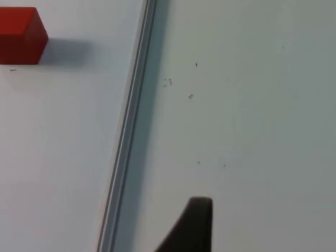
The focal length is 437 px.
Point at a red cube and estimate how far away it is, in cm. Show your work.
Location: (20, 35)
Edge pixels: (24, 7), (24, 64)
Apparent size = 64 - 7 = 57 px
Actual size: about 6.7 cm
Depth = focal length * actual size / apparent size = 437 * 6.7 / 57 = 51.4 cm
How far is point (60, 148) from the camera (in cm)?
46.2
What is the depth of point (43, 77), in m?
0.528
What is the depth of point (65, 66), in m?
0.540
